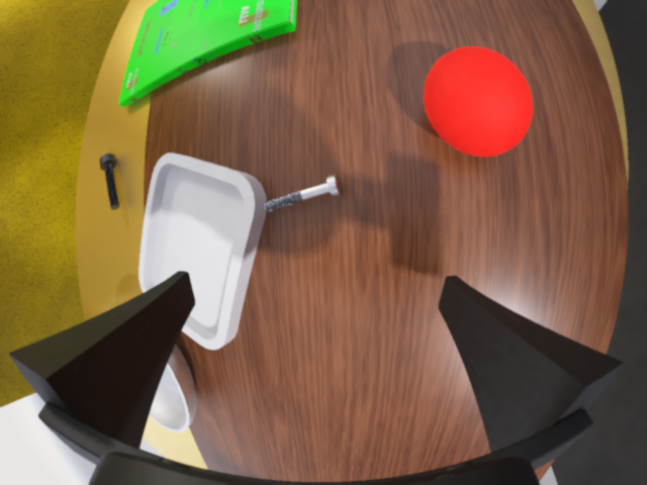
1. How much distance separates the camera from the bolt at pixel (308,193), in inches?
5.0
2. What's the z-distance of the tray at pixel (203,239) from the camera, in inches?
6.3
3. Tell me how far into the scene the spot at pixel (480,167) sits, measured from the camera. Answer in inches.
4.2
